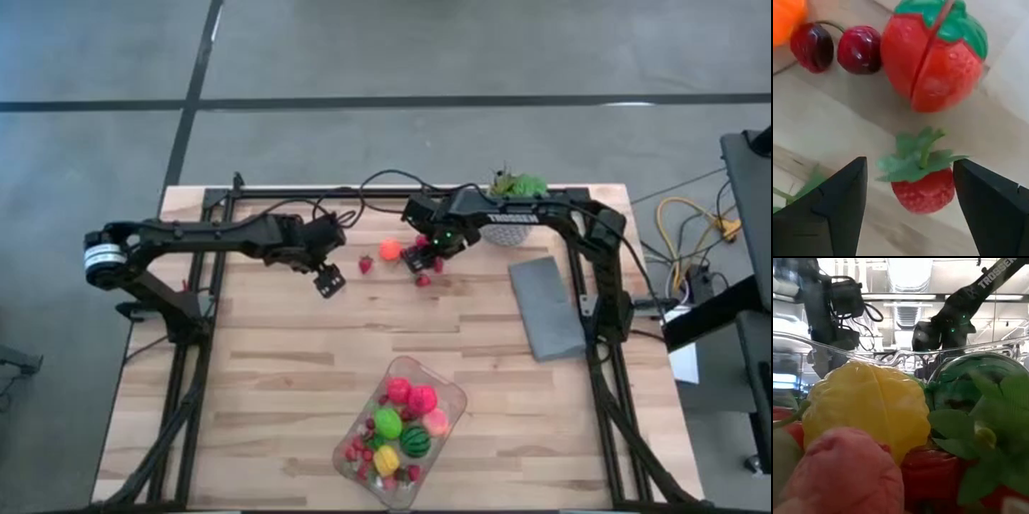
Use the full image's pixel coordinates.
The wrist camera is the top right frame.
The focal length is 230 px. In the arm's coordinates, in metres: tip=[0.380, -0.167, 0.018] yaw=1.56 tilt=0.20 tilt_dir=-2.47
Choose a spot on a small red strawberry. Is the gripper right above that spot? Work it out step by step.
Small red strawberry: pixel (921, 188)
Where the gripper would land: (917, 156)
Error right in the picture ≈ 0.003 m
Error up in the picture ≈ -0.013 m
Picture right, in the arm's axes = (cos(yaw), sin(yaw)) = (cos(1.56), sin(1.56)) = (0.011, 1.000)
Picture up, in the arm's axes = (-sin(yaw), cos(yaw)) = (-1.000, 0.011)
Move = error right × picture right + error up × picture up = 0.003 × (0.011, 1.000) + (-0.013) × (-1.000, 0.011) = (0.013, 0.003) m
Goal = tip + move = (0.380, -0.167) + (0.013, 0.003) = (0.393, -0.164) m
Distance to move = √(0.013² + 0.003²) = 0.013 m
Lined up (within 0.02 m)? 0.013 < 0.02, so yes
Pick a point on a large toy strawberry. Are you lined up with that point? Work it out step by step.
Large toy strawberry: pixel (934, 52)
Where the gripper would land: (917, 156)
Error right in the picture ≈ 0.006 m
Error up in the picture ≈ 0.049 m
Picture right, in the arm's axes = (cos(yaw), sin(yaw)) = (cos(1.56), sin(1.56)) = (0.011, 1.000)
Picture up, in the arm's axes = (-sin(yaw), cos(yaw)) = (-1.000, 0.011)
Move = error right × picture right + error up × picture up = 0.006 × (0.011, 1.000) + 0.049 × (-1.000, 0.011) = (-0.049, 0.007) m
Goal = tip + move = (0.380, -0.167) + (-0.049, 0.007) = (0.331, -0.160) m
Distance to move = √((-0.049)² + 0.007²) = 0.049 m
Lined up (within 0.02 m)? 0.049 ≥ 0.02, so no
